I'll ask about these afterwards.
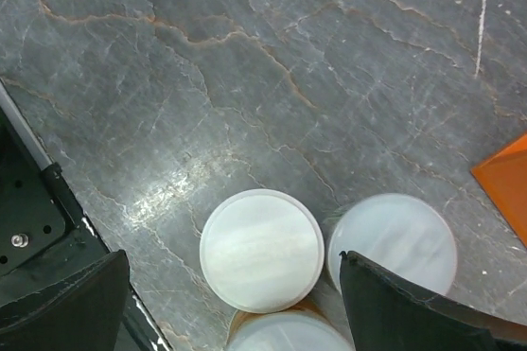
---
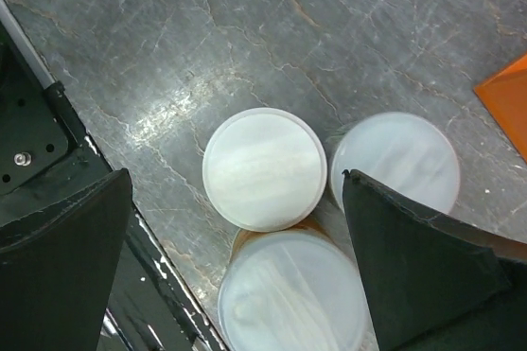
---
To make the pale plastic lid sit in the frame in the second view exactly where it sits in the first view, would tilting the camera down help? no
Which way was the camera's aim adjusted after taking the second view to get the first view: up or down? up
